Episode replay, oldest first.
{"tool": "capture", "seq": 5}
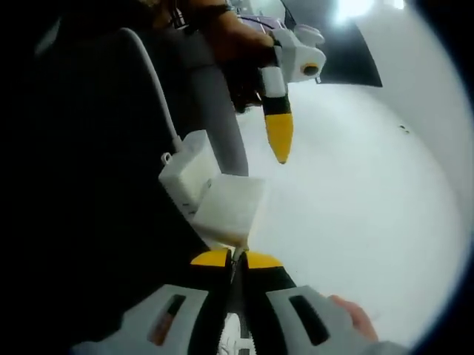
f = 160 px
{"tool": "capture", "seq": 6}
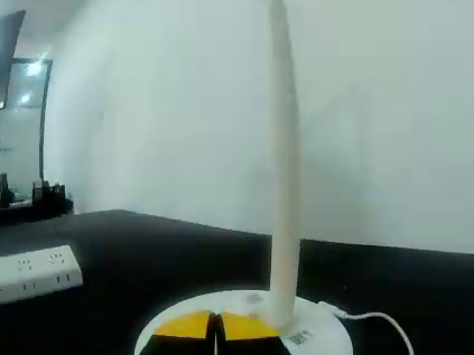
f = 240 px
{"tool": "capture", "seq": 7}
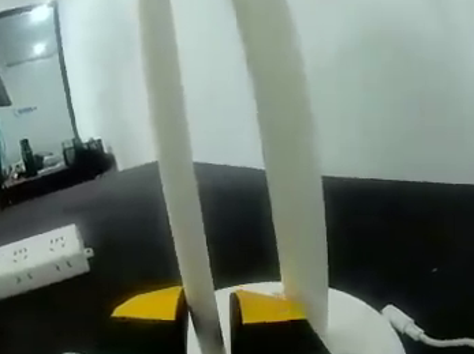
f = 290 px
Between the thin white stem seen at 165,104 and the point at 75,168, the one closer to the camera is the thin white stem seen at 165,104.
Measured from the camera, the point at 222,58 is 21.2 in away.
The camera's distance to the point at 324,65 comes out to 14.6 in.
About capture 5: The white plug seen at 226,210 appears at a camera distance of 4.8 in.
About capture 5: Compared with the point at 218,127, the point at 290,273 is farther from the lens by 5.4 in.
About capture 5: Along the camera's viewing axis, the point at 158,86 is 4.3 in out.
